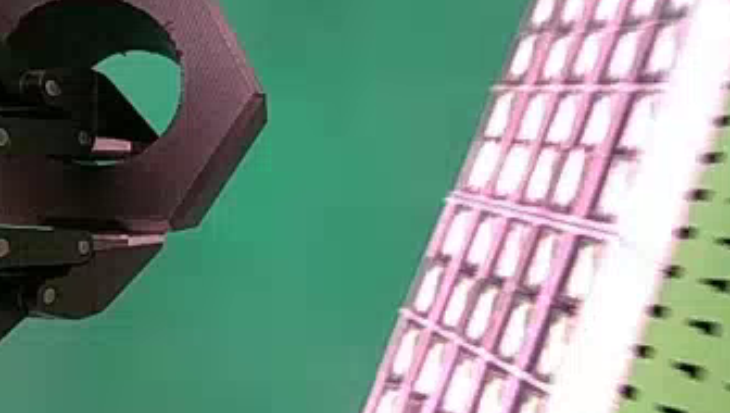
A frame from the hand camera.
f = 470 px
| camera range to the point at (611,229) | 18.8 inches. |
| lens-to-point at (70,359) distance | 16.0 inches. |
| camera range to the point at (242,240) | 19.0 inches. |
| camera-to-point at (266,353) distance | 20.5 inches. |
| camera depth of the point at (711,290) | 20.7 inches. |
